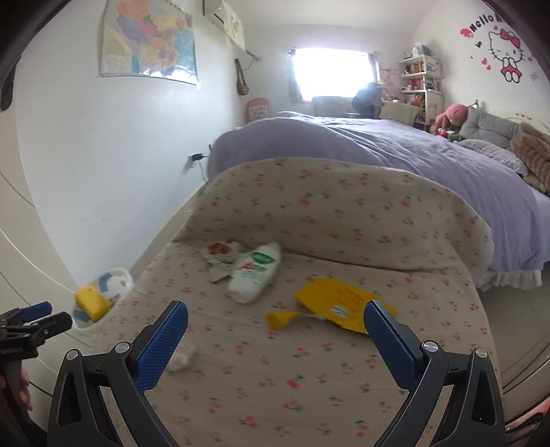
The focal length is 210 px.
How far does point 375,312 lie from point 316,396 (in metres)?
0.150

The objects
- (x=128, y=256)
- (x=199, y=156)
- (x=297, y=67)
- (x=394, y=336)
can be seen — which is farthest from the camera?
(x=297, y=67)

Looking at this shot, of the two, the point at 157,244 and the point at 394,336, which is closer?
the point at 394,336

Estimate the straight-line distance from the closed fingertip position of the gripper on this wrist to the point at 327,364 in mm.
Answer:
135

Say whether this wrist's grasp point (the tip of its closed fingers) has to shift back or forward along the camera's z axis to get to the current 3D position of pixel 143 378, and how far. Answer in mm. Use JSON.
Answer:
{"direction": "back", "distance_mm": 76}

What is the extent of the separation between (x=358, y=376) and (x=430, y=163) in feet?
1.326

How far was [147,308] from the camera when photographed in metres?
0.284

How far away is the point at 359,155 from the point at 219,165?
25.0cm

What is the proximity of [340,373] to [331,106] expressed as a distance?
2.817 meters

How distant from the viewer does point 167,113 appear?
37.76 inches

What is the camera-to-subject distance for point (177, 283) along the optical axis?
32.9 centimetres

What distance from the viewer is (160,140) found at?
944 mm

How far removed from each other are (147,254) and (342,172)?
94.5 centimetres

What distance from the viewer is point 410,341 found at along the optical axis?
0.064 meters

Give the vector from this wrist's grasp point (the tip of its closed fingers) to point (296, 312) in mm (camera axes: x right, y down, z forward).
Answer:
(24, 56, 139)

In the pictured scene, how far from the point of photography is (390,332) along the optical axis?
74 mm

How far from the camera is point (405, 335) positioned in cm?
6.8

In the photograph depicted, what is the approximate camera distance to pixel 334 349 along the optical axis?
21.6 cm

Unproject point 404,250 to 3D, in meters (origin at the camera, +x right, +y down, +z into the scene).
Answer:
(0.195, 0.013, 0.281)

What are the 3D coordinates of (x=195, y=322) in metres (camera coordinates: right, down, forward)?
(-0.113, 0.111, 0.265)

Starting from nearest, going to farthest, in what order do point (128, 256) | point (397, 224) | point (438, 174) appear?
point (397, 224) < point (438, 174) < point (128, 256)

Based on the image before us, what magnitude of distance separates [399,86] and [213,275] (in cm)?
375.1

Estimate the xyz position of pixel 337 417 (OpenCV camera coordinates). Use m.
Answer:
(0.060, 0.173, 0.150)

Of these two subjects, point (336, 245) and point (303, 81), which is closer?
point (336, 245)

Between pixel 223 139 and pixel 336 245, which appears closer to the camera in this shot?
pixel 336 245

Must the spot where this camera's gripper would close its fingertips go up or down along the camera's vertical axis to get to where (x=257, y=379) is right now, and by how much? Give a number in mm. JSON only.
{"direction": "down", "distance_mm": 114}

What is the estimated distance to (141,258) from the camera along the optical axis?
0.836m
